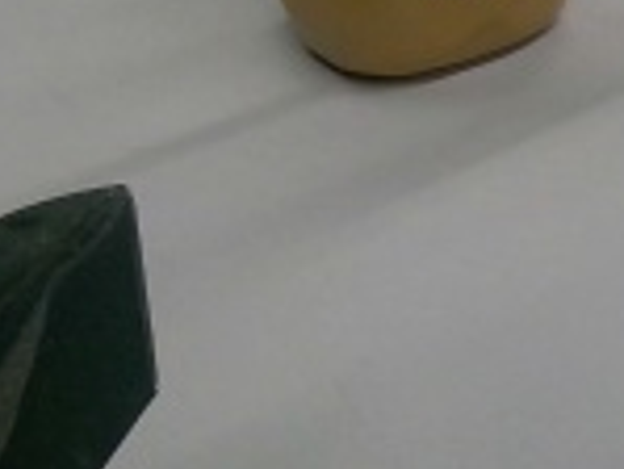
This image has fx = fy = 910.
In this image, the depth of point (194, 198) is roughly 0.220 m.
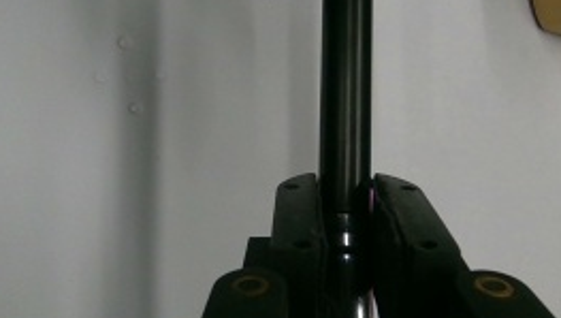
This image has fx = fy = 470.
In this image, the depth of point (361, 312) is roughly 0.085 m.
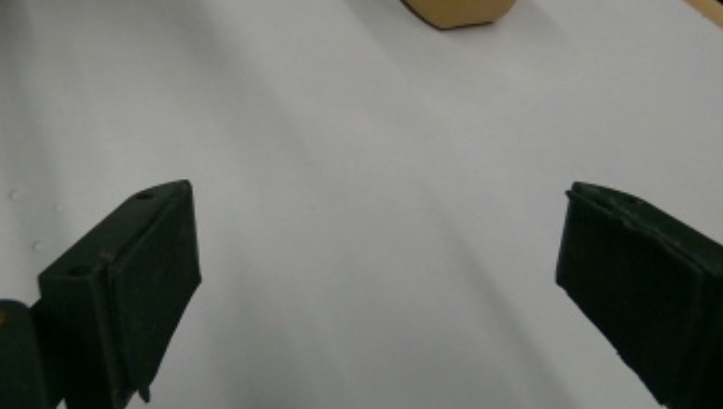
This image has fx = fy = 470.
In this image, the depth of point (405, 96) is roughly 0.225 m.
